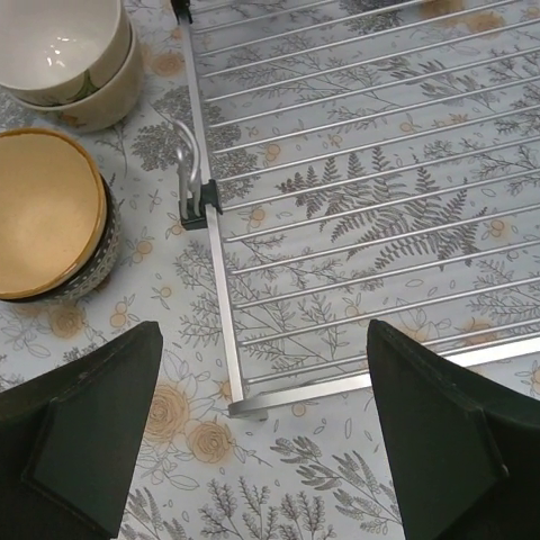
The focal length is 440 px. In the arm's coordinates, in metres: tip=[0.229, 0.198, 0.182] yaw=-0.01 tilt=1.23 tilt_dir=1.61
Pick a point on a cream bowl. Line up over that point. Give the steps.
Cream bowl: at (53, 51)
Spot straight below the gripper: (299, 386)
Error right in the image ≈ -0.200 m
Error up in the image ≈ 0.275 m
Image right, in the arm's axes = (cos(yaw), sin(yaw)) = (cos(-0.01), sin(-0.01)) = (1.000, -0.010)
Image up, in the arm's axes = (-sin(yaw), cos(yaw)) = (0.010, 1.000)
Move = error right × image right + error up × image up = -0.200 × (1.000, -0.010) + 0.275 × (0.010, 1.000) = (-0.197, 0.277) m
Goal = tip + move = (0.229, 0.198) + (-0.197, 0.277) = (0.032, 0.475) m
Distance to move = √((-0.197)² + 0.277²) = 0.340 m
Lined up before the move (within 0.02 m)? 0.340 ≥ 0.02, so no
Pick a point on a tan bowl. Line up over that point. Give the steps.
Tan bowl: at (20, 203)
Spot straight below the gripper: (299, 386)
Error right in the image ≈ -0.201 m
Error up in the image ≈ 0.130 m
Image right, in the arm's axes = (cos(yaw), sin(yaw)) = (cos(-0.01), sin(-0.01)) = (1.000, -0.010)
Image up, in the arm's axes = (-sin(yaw), cos(yaw)) = (0.010, 1.000)
Move = error right × image right + error up × image up = -0.201 × (1.000, -0.010) + 0.130 × (0.010, 1.000) = (-0.200, 0.132) m
Goal = tip + move = (0.229, 0.198) + (-0.200, 0.132) = (0.029, 0.330) m
Distance to move = √((-0.200)² + 0.132²) = 0.240 m
Lined up before the move (within 0.02 m)? 0.240 ≥ 0.02, so no
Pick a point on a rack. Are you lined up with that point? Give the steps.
Rack: at (407, 163)
Spot straight below the gripper: (299, 386)
Error right in the image ≈ 0.089 m
Error up in the image ≈ 0.168 m
Image right, in the arm's axes = (cos(yaw), sin(yaw)) = (cos(-0.01), sin(-0.01)) = (1.000, -0.010)
Image up, in the arm's axes = (-sin(yaw), cos(yaw)) = (0.010, 1.000)
Move = error right × image right + error up × image up = 0.089 × (1.000, -0.010) + 0.168 × (0.010, 1.000) = (0.091, 0.167) m
Goal = tip + move = (0.229, 0.198) + (0.091, 0.167) = (0.320, 0.365) m
Distance to move = √(0.091² + 0.167²) = 0.190 m
Lined up (within 0.02 m)? 0.190 ≥ 0.02, so no
